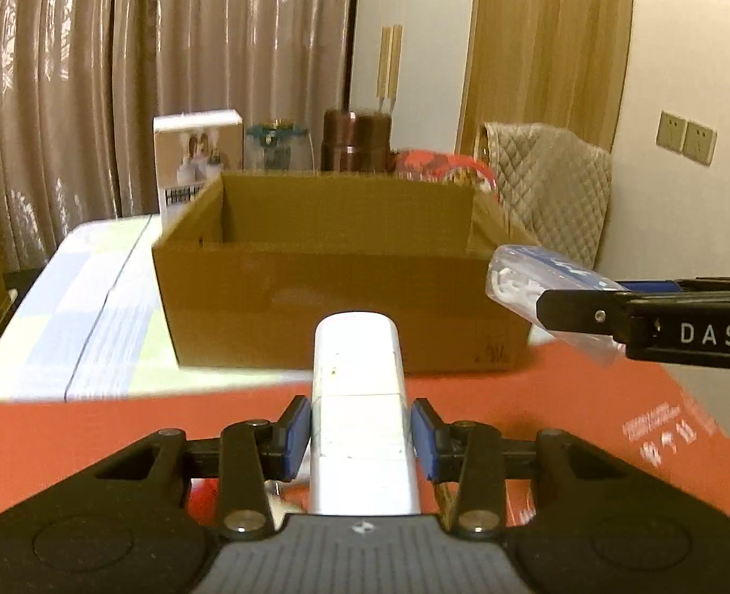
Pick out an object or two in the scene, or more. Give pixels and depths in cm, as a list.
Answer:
- brown canister (355, 140): 59.5 cm
- open cardboard box (338, 276): 31.2 cm
- red printed mat (588, 414): 34.3 cm
- white carton (197, 156): 51.9 cm
- pale cloth (90, 312): 41.0 cm

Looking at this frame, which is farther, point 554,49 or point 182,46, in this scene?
point 182,46

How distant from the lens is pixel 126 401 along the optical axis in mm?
312

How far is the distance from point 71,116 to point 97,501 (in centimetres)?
162.6

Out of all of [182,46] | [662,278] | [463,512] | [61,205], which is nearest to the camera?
[463,512]

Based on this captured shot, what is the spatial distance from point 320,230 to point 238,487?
0.47 metres

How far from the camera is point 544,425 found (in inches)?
13.05

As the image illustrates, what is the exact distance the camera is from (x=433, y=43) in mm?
786

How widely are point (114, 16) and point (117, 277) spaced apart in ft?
3.92

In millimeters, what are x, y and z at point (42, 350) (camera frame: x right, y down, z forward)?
(-365, 58, 341)

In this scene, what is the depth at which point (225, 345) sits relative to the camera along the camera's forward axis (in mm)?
343

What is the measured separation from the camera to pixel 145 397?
1.052 feet

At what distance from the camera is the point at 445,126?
0.81 metres

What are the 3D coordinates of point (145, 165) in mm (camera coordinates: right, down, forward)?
(-808, -492, 1265)

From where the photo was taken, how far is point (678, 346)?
9.6cm

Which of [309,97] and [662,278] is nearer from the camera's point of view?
[662,278]

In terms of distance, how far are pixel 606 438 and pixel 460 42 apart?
76.2 centimetres

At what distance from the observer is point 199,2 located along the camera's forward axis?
1071 mm
